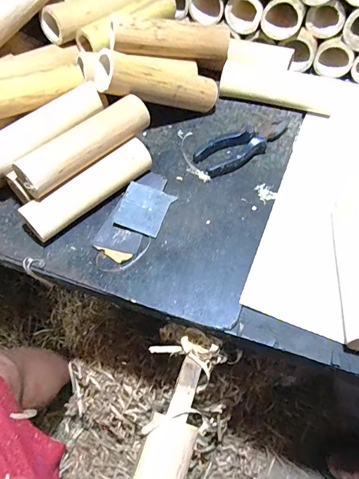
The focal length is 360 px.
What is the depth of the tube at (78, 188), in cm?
46.7
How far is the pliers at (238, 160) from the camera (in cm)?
52.2
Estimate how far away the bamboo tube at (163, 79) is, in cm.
50.8
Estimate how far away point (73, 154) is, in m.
0.43
